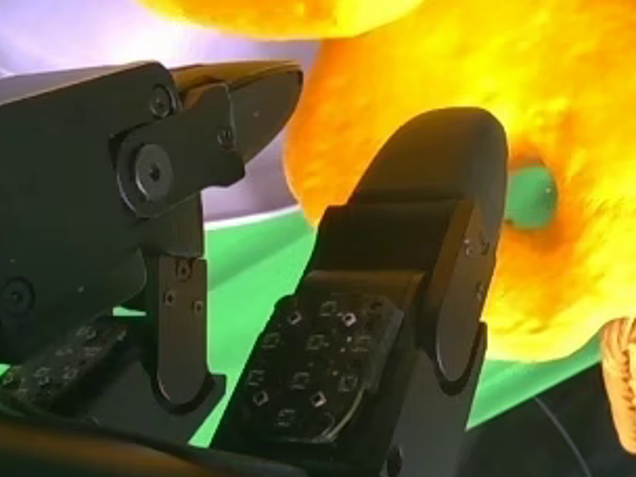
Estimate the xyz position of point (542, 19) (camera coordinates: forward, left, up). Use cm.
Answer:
(17.2, -4.8, 4.6)

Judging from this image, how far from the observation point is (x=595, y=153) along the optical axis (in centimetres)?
17.2

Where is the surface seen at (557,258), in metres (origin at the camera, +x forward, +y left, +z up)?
(0.178, -0.054, -0.005)

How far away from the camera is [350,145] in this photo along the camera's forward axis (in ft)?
0.629

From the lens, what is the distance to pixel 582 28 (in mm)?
170

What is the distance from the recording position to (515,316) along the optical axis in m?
0.186

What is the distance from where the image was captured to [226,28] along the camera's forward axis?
0.178m

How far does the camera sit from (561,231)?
17.7cm

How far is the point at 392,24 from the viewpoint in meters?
0.182

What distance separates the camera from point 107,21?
0.638ft

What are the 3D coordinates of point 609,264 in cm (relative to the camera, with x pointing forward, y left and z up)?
(17.5, -6.4, -0.6)

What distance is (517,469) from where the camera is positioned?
0.807 metres

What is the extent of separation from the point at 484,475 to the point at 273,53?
0.701 m
